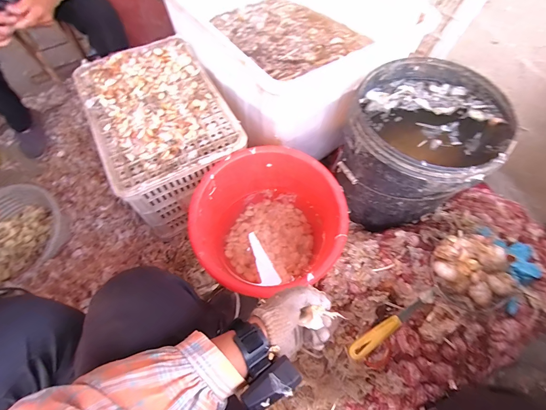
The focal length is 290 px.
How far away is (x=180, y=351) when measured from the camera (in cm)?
34.2

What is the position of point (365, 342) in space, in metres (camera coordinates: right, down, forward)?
(0.178, 0.263, 0.551)

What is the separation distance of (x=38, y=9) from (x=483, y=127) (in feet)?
3.670

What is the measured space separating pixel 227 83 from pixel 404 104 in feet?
1.587

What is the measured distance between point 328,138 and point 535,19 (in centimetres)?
124.5

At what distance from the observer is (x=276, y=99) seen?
679 mm

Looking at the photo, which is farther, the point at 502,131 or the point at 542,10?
the point at 542,10

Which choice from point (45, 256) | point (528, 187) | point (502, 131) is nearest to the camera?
point (502, 131)

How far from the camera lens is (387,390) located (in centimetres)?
63.5

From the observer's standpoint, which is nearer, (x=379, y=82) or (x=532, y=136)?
(x=379, y=82)

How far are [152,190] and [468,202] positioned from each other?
890mm

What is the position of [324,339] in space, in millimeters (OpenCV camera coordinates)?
(73, 192, 409)

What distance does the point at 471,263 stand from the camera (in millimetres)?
620

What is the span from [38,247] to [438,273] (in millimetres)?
1067

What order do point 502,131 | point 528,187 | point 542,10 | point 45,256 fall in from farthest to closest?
point 542,10, point 528,187, point 45,256, point 502,131

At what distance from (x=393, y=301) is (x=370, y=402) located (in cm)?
22.4

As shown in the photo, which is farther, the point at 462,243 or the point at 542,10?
the point at 542,10

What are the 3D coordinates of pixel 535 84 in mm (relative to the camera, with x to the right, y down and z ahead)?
(1009, -463, 1101)

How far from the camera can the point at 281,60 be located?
908 millimetres

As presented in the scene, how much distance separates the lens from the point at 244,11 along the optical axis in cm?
109.5

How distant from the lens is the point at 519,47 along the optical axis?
1.163 metres

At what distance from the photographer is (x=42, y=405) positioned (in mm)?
271

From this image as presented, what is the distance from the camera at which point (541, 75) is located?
43.93 inches
